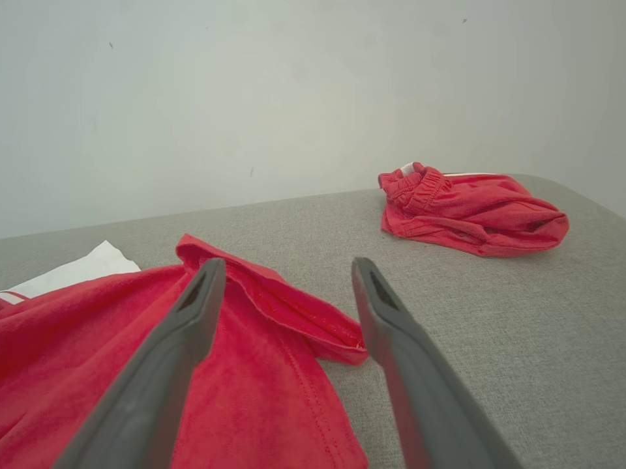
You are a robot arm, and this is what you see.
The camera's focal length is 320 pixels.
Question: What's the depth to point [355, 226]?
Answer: 344 mm.

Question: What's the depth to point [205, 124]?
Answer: 541 mm.

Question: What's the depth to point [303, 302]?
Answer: 202 mm.

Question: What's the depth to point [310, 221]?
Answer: 362 mm.

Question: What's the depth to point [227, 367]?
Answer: 206 mm.

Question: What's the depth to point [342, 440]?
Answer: 168 mm.

